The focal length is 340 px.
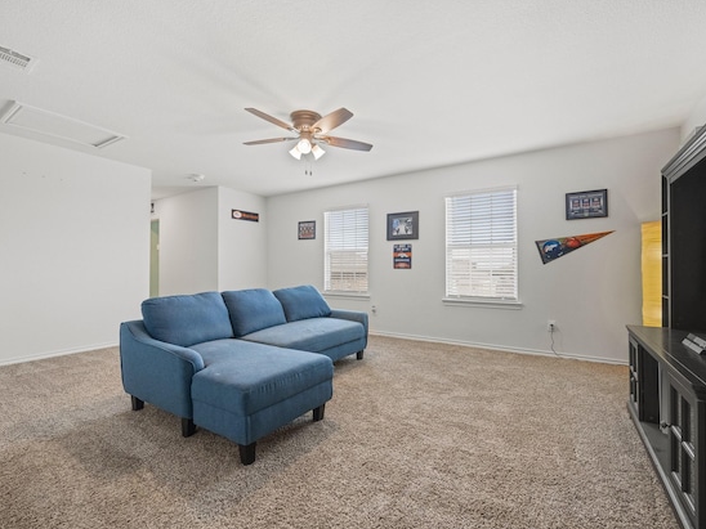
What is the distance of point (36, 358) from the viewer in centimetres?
401

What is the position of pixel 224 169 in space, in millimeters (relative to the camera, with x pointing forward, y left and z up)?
(5120, 1909, 1424)

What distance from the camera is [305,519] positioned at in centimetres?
147

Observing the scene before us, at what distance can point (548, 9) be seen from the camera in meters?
1.91

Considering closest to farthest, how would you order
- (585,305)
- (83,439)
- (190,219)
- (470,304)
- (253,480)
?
(253,480) → (83,439) → (585,305) → (470,304) → (190,219)

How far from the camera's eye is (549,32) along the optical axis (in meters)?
2.10

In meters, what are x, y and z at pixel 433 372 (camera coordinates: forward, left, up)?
(3.48, -0.83, -1.12)

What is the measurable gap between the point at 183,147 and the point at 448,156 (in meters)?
3.34

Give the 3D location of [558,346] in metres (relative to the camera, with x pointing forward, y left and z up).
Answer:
(4.05, -2.49, -1.00)

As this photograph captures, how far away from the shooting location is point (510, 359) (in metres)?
3.93

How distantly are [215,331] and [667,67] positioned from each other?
161 inches

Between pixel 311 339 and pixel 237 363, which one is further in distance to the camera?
pixel 311 339

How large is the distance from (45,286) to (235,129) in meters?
3.01

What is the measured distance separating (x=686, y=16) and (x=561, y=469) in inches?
105

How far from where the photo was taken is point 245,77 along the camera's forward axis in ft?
8.60

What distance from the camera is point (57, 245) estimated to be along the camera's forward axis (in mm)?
4259

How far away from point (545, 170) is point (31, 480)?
520cm

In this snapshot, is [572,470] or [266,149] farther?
[266,149]

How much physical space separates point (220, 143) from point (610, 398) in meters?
4.66

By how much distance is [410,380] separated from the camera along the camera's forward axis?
3.25 meters

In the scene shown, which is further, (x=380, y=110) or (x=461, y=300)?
(x=461, y=300)

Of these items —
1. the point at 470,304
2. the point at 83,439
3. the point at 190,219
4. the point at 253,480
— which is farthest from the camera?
the point at 190,219

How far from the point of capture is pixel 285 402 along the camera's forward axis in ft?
6.81
